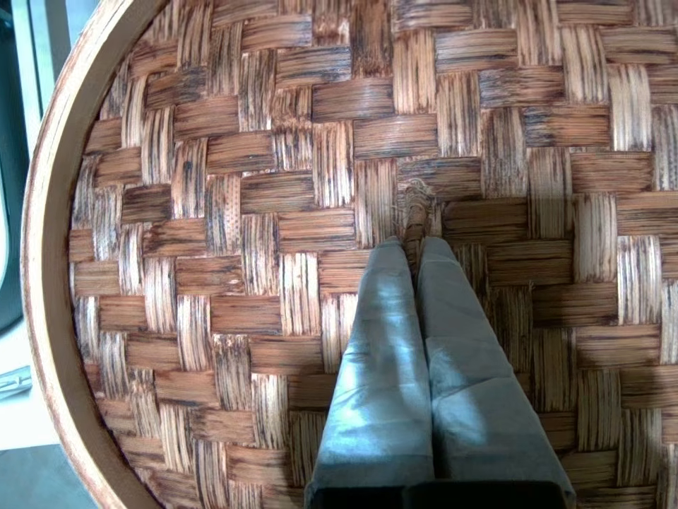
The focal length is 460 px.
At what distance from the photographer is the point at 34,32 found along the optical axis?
47.1 cm

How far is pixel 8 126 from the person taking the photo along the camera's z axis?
1.493 feet

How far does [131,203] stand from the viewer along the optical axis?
174 millimetres

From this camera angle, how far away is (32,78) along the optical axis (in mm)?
470

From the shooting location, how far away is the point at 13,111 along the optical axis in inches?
18.25

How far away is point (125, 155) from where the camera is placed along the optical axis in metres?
0.174

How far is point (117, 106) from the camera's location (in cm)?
17.4

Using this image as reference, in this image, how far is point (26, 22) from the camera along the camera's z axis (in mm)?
471

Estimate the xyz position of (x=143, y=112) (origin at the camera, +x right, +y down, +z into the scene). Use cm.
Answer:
(-7.0, -5.2, 17.2)

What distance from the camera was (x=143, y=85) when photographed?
0.172 m
